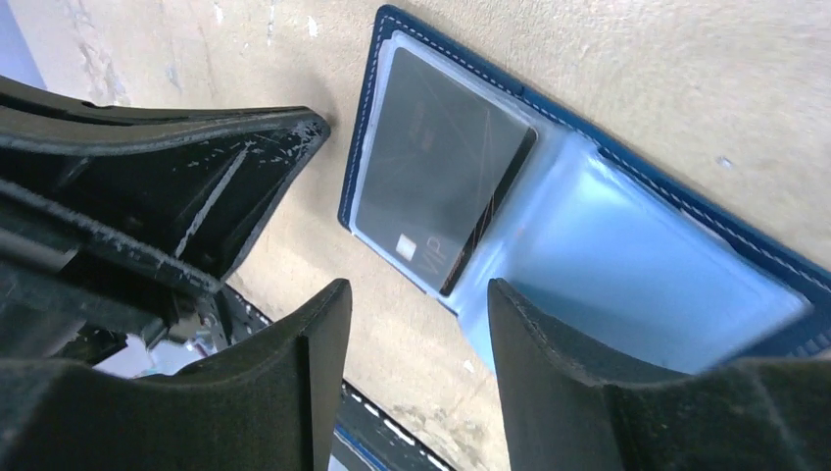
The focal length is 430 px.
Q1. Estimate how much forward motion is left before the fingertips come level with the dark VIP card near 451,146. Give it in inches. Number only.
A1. 1.1

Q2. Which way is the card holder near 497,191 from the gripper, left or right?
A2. right

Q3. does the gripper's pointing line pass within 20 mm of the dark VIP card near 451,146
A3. No

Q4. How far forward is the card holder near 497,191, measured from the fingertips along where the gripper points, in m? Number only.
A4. 0.016

